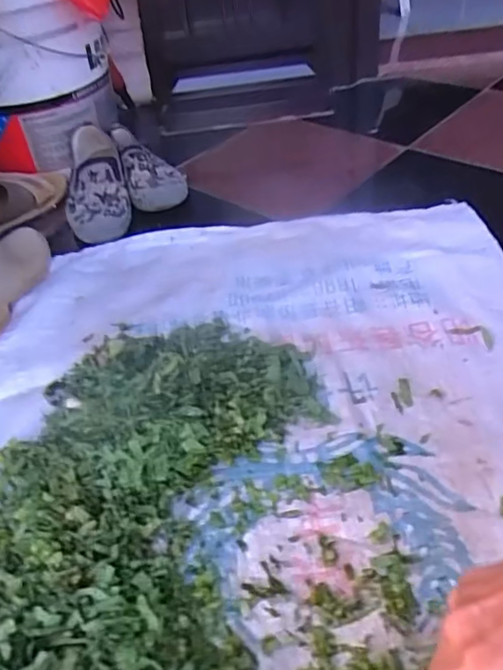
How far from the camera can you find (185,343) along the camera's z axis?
23.39 inches

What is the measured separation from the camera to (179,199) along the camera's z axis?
0.934 meters

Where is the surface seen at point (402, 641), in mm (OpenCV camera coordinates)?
(106, 214, 435)

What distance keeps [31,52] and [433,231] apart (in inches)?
26.47

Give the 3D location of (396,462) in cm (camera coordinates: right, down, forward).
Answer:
(13.1, 11.4, 54.4)

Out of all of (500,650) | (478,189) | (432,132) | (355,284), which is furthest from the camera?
(432,132)

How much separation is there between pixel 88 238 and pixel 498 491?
636 mm

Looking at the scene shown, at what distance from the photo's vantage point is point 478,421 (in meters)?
0.572

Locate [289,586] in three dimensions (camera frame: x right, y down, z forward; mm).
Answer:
(29, 195, 474)

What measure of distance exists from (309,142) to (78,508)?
35.44 inches

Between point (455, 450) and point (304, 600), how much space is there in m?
0.195

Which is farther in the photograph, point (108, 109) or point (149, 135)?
point (149, 135)

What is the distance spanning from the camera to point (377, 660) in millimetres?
423

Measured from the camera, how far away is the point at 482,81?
3.999 feet

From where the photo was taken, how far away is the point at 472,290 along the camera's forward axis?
2.325ft

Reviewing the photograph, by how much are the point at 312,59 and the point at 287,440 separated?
93.7 centimetres

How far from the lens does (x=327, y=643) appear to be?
17.39 inches

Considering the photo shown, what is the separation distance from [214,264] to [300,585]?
454 millimetres

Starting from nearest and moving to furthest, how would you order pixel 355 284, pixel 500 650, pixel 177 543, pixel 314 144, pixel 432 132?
1. pixel 500 650
2. pixel 177 543
3. pixel 355 284
4. pixel 432 132
5. pixel 314 144

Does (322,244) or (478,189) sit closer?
(322,244)

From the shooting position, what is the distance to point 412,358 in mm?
641

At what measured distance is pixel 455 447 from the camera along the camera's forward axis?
552 mm
